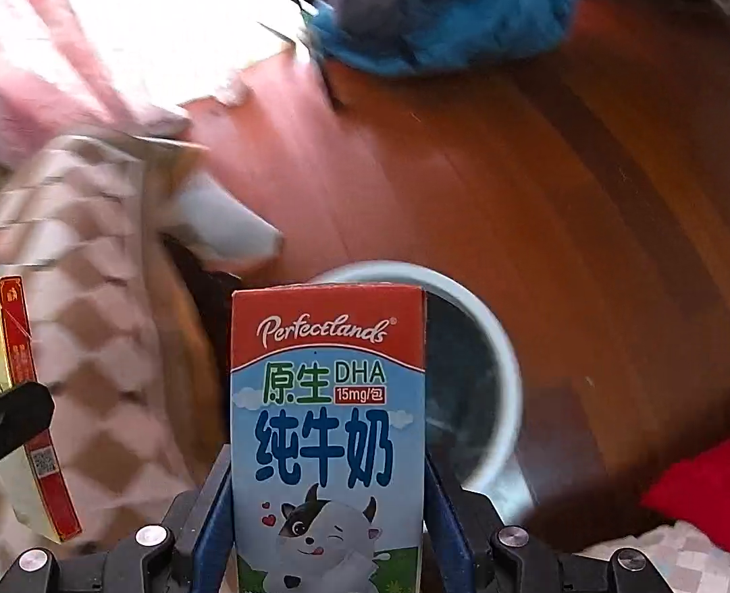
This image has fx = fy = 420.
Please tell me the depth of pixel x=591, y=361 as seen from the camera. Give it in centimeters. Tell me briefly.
It's roughly 57.6 cm from the lens.

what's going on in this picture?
A gripper is holding a Perfectlands milk carton over a round bin with a pale rim on a reddish wood floor, with diamond-patterned fabric to the left.

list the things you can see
milk carton, gripper jaws, round bin, patterned fabric, wood floor, blue bundle, red item

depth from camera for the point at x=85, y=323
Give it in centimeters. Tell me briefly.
Depth: 29.1 cm.

